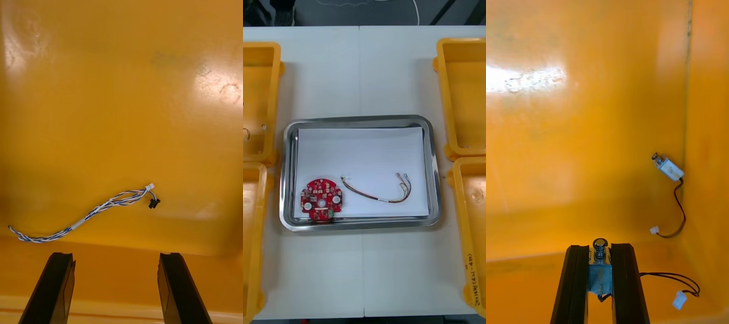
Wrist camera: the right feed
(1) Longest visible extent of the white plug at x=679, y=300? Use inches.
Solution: That's around 0.5 inches.
